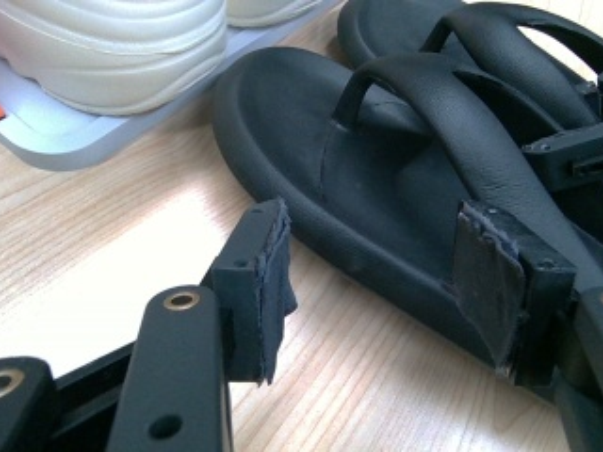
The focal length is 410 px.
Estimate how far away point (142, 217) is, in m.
0.17
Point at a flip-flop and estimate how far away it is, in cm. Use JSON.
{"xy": [372, 157], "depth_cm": 19.9}
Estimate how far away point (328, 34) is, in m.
0.26
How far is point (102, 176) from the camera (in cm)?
17.5
